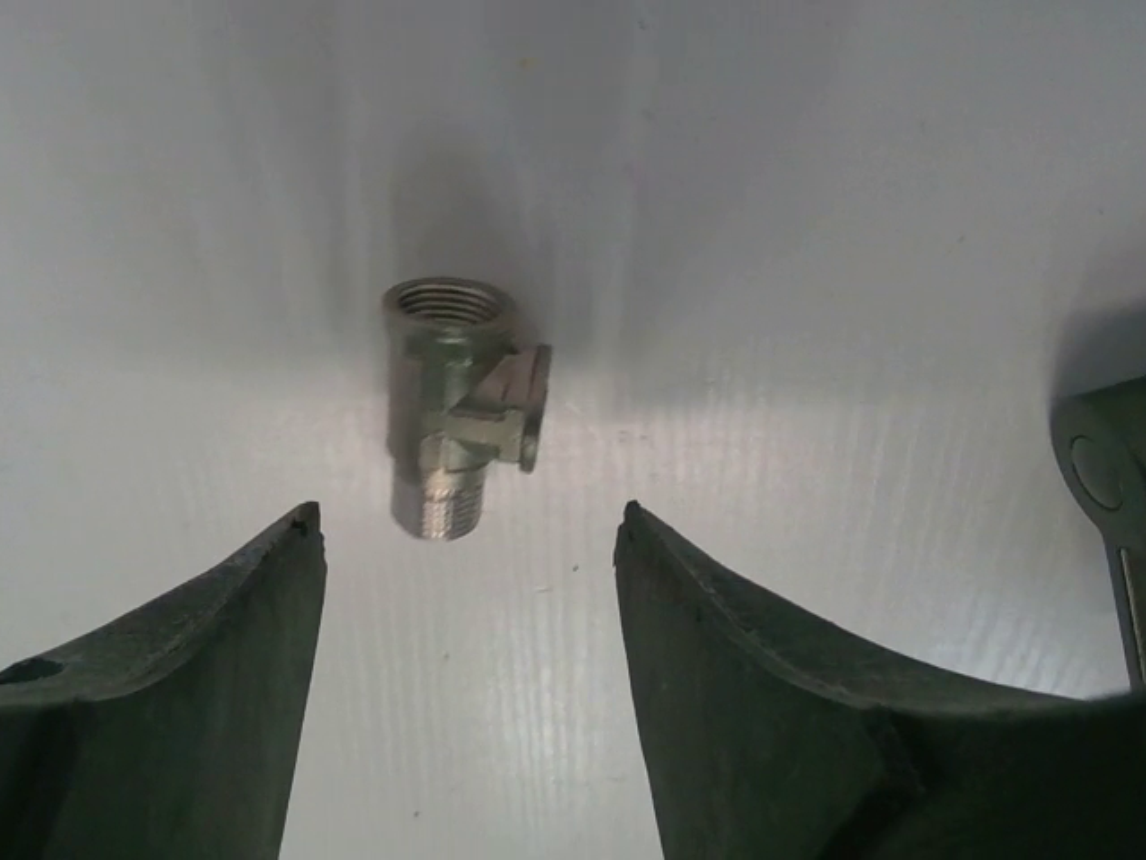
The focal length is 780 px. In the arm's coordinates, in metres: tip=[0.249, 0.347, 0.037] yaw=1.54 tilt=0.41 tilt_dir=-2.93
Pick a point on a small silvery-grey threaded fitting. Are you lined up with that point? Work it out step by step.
Small silvery-grey threaded fitting: pixel (462, 404)
Spot straight below the gripper: (476, 490)
Offset right in the picture ~ -0.003 m
Offset up in the picture ~ 0.021 m
Picture right, in the arm's axes = (cos(yaw), sin(yaw)) = (cos(1.54), sin(1.54)) = (0.031, 1.000)
Picture up, in the arm's axes = (-sin(yaw), cos(yaw)) = (-1.000, 0.031)
Move = offset right * picture right + offset up * picture up = -0.003 * (0.031, 1.000) + 0.021 * (-1.000, 0.031) = (-0.021, -0.002) m
Target = tip + move = (0.249, 0.347) + (-0.021, -0.002) = (0.228, 0.345) m
Distance to move = sqrt((-0.021)**2 + (-0.002)**2) = 0.021 m
Lined up (within 0.02 m)? 0.021 >= 0.02, so no
